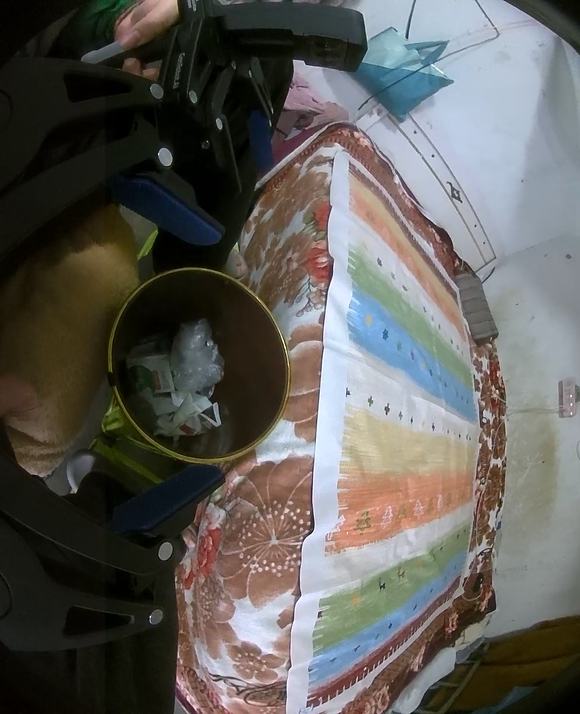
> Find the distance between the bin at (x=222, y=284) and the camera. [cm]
approximately 36.7 centimeters
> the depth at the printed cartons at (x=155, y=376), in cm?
approximately 43.3 centimeters
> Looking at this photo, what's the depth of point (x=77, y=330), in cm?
approximately 22.2 centimeters
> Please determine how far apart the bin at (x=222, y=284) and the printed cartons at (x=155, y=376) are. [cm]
approximately 20.8 centimeters
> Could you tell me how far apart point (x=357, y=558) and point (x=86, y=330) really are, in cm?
approximately 47.0 centimeters
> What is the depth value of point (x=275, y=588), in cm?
approximately 24.6 centimeters
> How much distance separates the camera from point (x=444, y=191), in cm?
approximately 104.8 centimeters
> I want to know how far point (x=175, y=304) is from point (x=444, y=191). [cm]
approximately 134.6 centimeters
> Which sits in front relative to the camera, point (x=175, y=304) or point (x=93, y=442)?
point (x=175, y=304)
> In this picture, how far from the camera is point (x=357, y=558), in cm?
approximately 32.1 centimeters
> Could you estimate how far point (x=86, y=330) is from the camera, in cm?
approximately 23.2 centimeters
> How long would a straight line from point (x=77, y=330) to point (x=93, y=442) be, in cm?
approximately 50.7 centimeters
